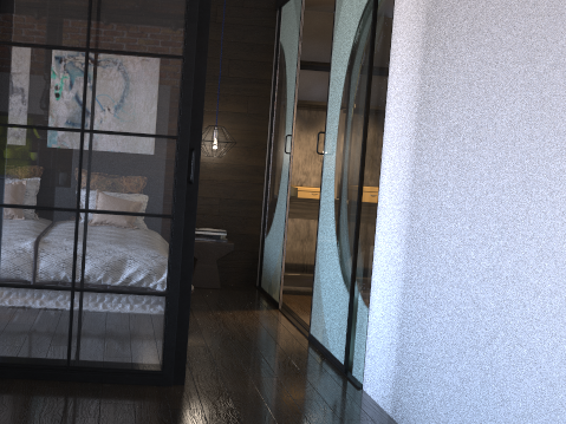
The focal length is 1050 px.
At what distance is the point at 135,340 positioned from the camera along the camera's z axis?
4955 mm

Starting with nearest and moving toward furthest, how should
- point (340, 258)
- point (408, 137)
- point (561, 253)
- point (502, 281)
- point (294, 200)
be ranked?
point (561, 253) < point (502, 281) < point (408, 137) < point (340, 258) < point (294, 200)

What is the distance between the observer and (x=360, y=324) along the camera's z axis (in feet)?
18.1

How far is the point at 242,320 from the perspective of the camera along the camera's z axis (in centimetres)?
723

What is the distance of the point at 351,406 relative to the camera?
488 centimetres

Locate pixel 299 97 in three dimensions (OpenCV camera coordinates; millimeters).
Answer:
(141, -1006, 9272)

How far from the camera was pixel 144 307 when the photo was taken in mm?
4956

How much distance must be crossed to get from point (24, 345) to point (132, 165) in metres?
0.99

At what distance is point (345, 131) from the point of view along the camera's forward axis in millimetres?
6050

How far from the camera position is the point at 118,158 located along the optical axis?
4.89 meters

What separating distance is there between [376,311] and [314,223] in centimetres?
423

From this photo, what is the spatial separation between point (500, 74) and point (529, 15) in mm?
281

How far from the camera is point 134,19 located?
192 inches

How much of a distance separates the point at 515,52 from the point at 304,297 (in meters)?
5.40

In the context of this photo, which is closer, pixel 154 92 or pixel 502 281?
pixel 502 281

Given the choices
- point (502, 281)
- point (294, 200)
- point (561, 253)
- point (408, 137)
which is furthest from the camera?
point (294, 200)

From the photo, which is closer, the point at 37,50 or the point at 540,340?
the point at 540,340

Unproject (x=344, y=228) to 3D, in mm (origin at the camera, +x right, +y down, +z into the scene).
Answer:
(342, 94, 5903)

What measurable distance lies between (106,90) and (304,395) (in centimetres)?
173

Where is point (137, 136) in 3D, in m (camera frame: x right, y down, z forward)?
(-0.68, -0.36, 4.90)

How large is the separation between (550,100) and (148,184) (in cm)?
221

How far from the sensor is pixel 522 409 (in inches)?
130

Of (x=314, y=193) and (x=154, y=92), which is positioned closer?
(x=154, y=92)
